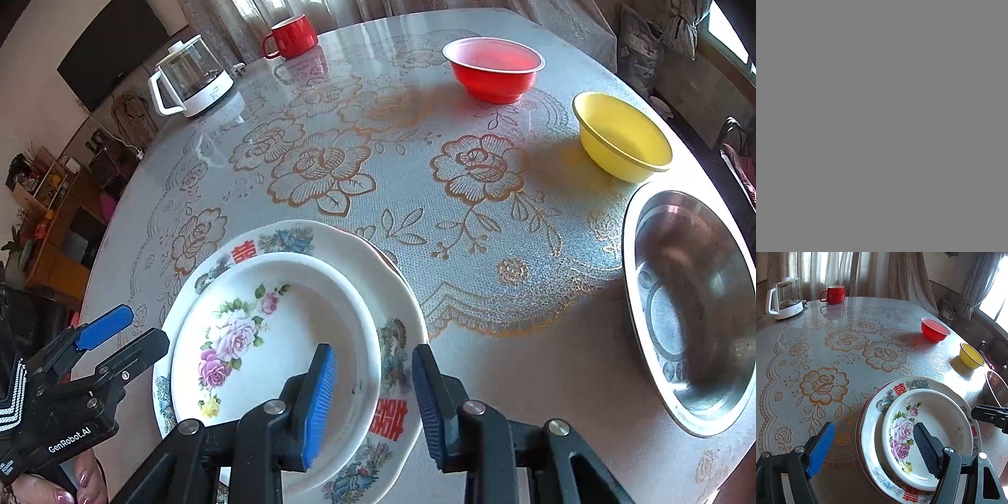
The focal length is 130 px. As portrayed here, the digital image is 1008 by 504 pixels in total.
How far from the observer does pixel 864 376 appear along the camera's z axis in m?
0.245

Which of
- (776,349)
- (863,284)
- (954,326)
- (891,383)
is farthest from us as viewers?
(954,326)

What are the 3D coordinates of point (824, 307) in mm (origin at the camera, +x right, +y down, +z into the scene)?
(-250, -327, 471)

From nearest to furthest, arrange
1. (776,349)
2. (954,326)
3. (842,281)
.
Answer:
(776,349) → (842,281) → (954,326)

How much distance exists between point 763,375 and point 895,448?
0.301 meters

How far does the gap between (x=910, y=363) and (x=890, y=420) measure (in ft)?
0.582

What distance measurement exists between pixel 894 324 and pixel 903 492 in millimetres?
457

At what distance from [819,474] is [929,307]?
7.348 feet

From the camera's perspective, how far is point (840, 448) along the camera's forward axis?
0.495ft

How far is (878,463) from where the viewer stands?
0.117 metres

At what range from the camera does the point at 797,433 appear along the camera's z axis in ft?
0.481

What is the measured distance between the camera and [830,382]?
221 mm

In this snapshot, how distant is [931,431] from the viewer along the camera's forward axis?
189 millimetres

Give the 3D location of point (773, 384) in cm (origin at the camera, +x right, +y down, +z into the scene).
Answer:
(-21.4, 0.8, 18.8)

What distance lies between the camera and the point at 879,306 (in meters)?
0.560

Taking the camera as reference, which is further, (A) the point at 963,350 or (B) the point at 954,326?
(B) the point at 954,326

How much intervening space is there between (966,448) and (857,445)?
0.168 metres

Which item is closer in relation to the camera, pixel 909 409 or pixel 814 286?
pixel 909 409

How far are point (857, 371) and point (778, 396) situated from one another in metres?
0.166

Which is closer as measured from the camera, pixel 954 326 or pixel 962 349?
pixel 962 349

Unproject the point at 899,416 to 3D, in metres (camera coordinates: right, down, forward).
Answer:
(0.027, 0.055, 0.181)

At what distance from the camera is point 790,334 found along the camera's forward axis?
0.303m

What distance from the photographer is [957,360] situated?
37.5cm
